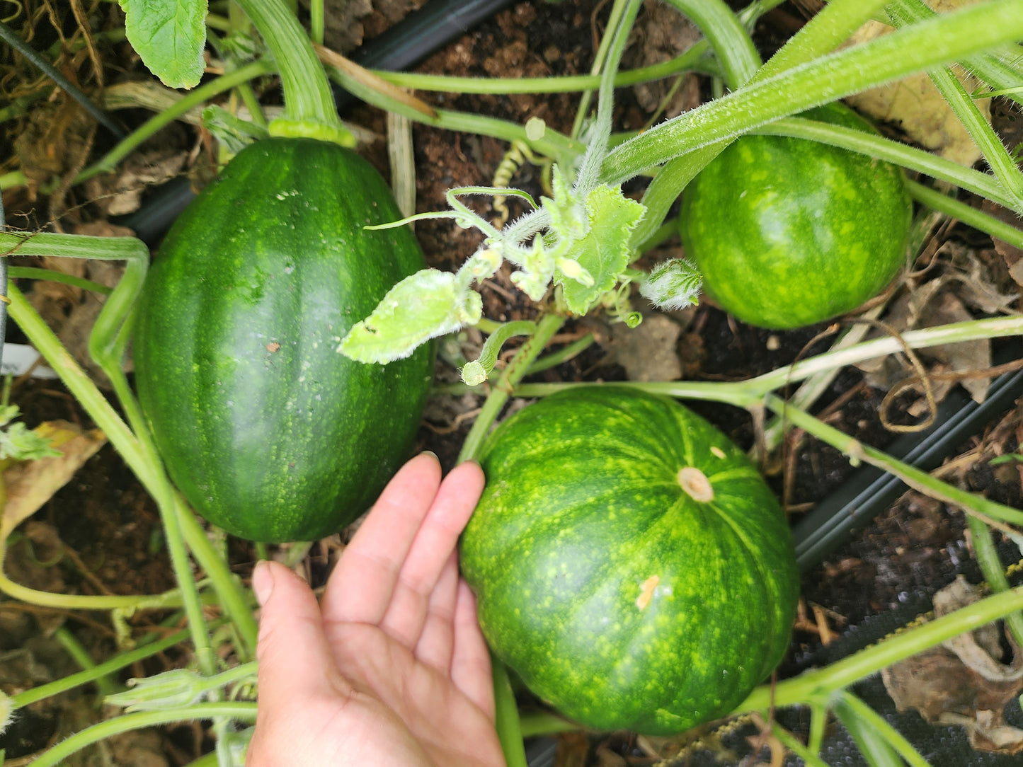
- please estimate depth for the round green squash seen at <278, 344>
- 37.0 cm
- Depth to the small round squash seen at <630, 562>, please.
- 37.0 cm
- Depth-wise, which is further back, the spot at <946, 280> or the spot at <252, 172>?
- The spot at <946, 280>
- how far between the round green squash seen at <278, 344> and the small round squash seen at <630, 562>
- 16.4 cm
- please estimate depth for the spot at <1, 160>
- 44.7 cm
